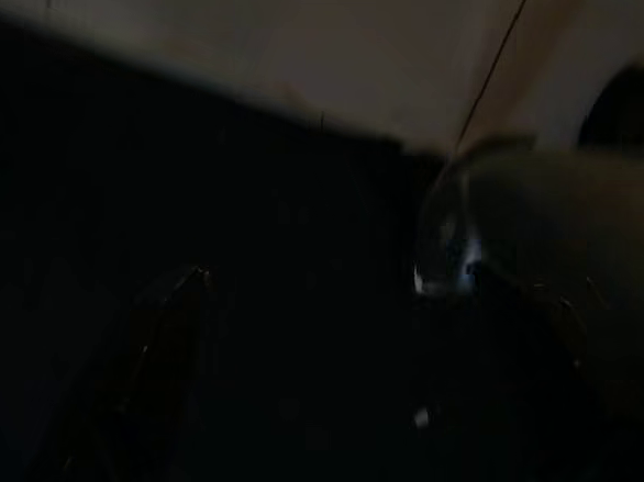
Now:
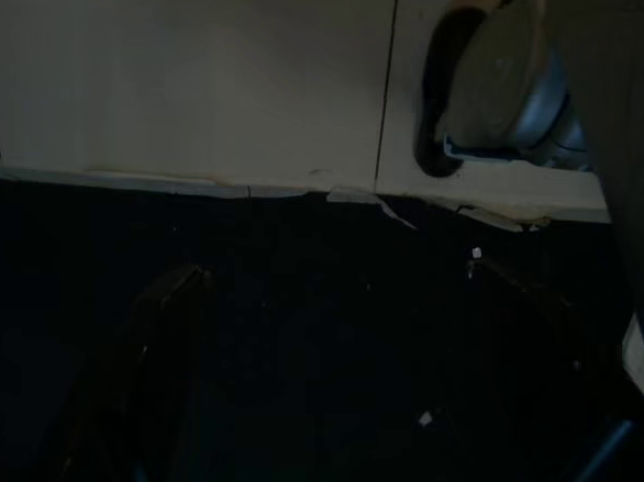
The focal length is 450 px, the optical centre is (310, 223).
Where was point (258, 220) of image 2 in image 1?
[320, 153]
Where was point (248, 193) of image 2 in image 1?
[321, 121]
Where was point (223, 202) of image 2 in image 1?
[288, 124]
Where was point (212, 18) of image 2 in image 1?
out of view
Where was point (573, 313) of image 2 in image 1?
on the gripper
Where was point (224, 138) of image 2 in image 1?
[313, 52]
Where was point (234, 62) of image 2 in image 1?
out of view
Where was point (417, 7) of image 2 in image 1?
out of view
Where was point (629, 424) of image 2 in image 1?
on the gripper
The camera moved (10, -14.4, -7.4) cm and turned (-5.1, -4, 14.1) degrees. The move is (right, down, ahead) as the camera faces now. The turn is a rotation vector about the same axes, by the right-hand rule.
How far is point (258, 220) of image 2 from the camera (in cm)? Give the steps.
In image 1: (320, 153)
Lens distortion: small
Corrected for the turn = (320, 153) rotated by (5.1, 4, -14.1) degrees = (329, 107)
Shift in y = 107 − 220 = -113 px
Pixels from centre = 107 − 223 = -116 px
Depth = (focal length × move down − pixels from centre × move ahead) ÷ shift = (450 × (-14.4) − (-116) × (-7.4)) ÷ (-113) = (-6480 − 858.4) ÷ (-113) = -7338.4 ÷ (-113) = 64.9 cm
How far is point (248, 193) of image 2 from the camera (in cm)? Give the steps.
In image 1: (321, 121)
Lens distortion: small
Corrected for the turn = (321, 121) rotated by (5.1, 4, -14.1) degrees = (322, 75)
Shift in y = 75 − 193 = -118 px
Pixels from centre = 75 − 223 = -148 px
Depth = (focal length × move down − pixels from centre × move ahead) ÷ shift = (450 × (-14.4) − (-148) × (-7.4)) ÷ (-118) = (-6480 − 1095.2) ÷ (-118) = -7575.2 ÷ (-118) = 64.2 cm
